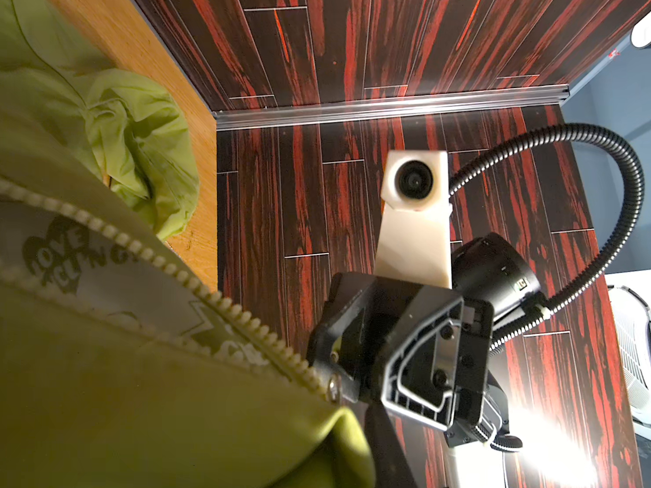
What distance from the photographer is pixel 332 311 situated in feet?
0.483

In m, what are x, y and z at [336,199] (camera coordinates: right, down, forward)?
(0.031, -0.106, 0.765)

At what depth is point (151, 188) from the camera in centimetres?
42.3

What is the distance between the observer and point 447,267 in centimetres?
17.6

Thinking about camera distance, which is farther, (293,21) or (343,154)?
(343,154)

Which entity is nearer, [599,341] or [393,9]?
[393,9]

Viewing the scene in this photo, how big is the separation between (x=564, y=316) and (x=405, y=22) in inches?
27.99

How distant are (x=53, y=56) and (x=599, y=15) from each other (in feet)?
2.844

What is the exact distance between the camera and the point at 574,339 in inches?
26.33

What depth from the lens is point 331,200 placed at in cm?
76.5

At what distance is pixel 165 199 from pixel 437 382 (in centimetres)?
40.1

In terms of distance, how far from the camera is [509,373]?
668 millimetres

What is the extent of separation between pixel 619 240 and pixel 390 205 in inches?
5.92

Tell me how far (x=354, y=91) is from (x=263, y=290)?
0.514m

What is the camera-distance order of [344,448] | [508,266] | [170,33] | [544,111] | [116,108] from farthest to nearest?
[544,111]
[170,33]
[116,108]
[508,266]
[344,448]

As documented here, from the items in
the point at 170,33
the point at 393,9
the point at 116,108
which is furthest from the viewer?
the point at 170,33

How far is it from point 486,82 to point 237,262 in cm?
75.8

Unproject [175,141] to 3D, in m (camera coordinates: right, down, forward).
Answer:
(-0.198, -0.127, 0.410)

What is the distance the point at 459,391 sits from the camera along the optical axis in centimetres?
15.6

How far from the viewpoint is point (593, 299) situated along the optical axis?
2.231 feet

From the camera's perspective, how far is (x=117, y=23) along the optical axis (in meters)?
0.439

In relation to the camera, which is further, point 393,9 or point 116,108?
point 393,9

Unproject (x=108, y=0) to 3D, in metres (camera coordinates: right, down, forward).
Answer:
(-0.291, -0.308, 0.426)
